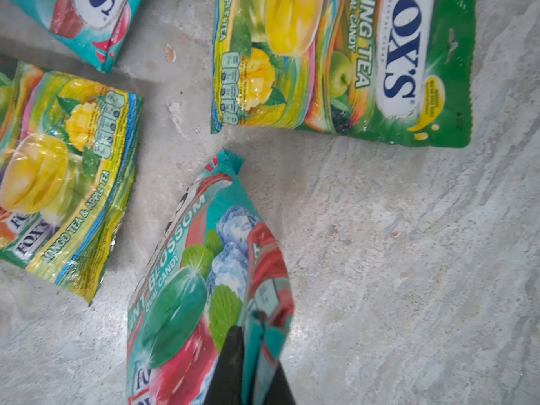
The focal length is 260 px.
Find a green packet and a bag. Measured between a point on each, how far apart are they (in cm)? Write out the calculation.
Green packet: pixel (344, 35), depth ≈ 15.7 cm
Bag: pixel (15, 172), depth ≈ 17.2 cm
Offset in the image plane ≈ 22.2 cm
Depth offset = 17.2 - 15.7 = 1.5 cm
Distance = √(offset in the image plane² + depth offset²) = √(22.2² + 1.5²) = 22.3 cm
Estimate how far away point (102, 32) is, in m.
0.171
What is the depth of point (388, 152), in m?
0.187
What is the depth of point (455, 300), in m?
0.189
